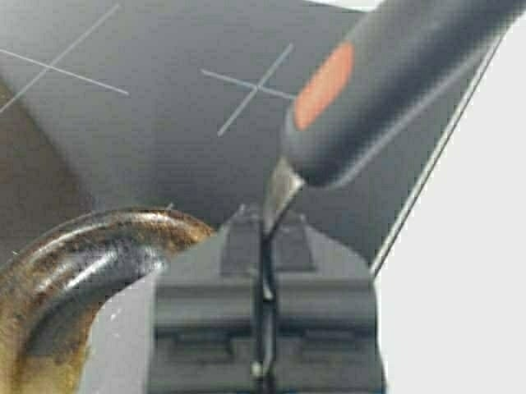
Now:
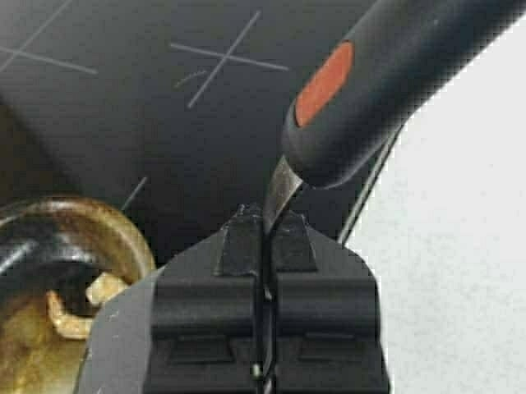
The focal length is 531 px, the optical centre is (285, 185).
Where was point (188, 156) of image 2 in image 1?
[215, 185]
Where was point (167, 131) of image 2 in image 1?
[195, 158]
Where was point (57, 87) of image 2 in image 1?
[88, 104]
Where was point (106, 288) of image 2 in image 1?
hidden
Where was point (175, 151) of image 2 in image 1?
[202, 179]
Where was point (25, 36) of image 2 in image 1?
[59, 50]
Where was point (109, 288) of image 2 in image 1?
hidden
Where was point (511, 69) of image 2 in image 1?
out of view
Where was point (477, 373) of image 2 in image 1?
out of view
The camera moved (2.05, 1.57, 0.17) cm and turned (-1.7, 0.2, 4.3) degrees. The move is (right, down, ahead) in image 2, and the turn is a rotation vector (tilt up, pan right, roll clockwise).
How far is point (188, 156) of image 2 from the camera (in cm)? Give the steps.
Match in image 1: (215, 185)
Lens distortion: small
With the camera's turn undone = (215, 185) rotated by (1.7, -0.2, -4.3) degrees = (213, 175)
Parallax in x = 213 − 188 = 25 px
Pixels from centre = 213 − 285 = -72 px
Depth = (focal length × move right − pixels from centre × move ahead) / parallax = (531 × 2.05 − (-72) × 0.17) / 25 = (1088.55 − (-12.24)) / 25 = 1100.79 / 25 = 44.0 cm
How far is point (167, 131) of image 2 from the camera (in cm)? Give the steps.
Match in image 1: (195, 158)
Lens distortion: small
With the camera's turn undone = (195, 158) rotated by (1.7, -0.2, -4.3) degrees = (191, 149)
Parallax in x = 191 − 167 = 24 px
Pixels from centre = 191 − 285 = -94 px
Depth = (focal length × move right − pixels from centre × move ahead) / parallax = (531 × 2.05 − (-94) × 0.17) / 24 = (1088.55 − (-15.98)) / 24 = 1104.53 / 24 = 46.0 cm
